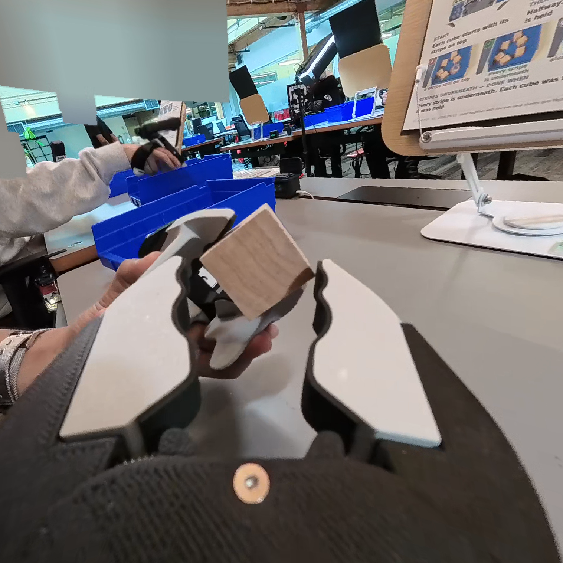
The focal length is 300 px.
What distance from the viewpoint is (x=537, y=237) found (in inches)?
15.77

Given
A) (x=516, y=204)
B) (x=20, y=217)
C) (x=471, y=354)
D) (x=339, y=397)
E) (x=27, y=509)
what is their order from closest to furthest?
(x=27, y=509) < (x=339, y=397) < (x=471, y=354) < (x=516, y=204) < (x=20, y=217)

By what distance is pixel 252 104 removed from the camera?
2642 mm

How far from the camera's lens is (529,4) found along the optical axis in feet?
1.024

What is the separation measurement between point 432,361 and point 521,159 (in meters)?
3.900

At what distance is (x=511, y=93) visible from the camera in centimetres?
32.3

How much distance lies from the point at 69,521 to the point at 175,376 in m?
0.032

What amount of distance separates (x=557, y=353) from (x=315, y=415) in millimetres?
268

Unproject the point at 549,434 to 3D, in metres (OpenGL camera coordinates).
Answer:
(0.162, -0.093, -0.201)

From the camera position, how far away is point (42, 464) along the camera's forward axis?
52mm

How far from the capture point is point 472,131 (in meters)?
0.339

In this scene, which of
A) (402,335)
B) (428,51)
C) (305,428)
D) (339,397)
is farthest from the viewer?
(428,51)

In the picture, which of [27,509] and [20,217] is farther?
[20,217]

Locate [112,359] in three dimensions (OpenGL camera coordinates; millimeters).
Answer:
(-44, -20, -74)

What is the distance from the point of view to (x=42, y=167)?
67.6 cm

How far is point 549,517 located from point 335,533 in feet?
0.630

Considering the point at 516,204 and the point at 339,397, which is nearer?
the point at 339,397

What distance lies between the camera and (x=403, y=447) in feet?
0.209

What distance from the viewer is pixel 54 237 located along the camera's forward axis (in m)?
0.817

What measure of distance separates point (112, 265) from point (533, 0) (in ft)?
2.005

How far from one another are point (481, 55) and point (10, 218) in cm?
95.1

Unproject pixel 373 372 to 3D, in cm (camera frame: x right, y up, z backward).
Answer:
(2.3, -2.3, -7.9)
